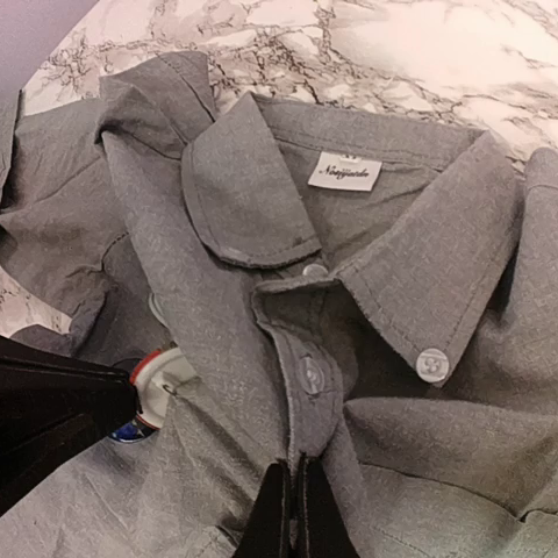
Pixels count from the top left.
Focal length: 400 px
[request] When you look at this picture and think about how far things are from the camera, which would you say is nearer, the white label at (338, 171) or the shirt? Reply in plain English.
[reply] Closer: the shirt
[request] How long is the white label at (338, 171)? Reply in plain English.
[reply] close to 31 mm
[request] Report the point-to-point distance between the shirt at (438, 331) and the collar at (423, 281). Reply in plain English.
[reply] I get 18 mm.
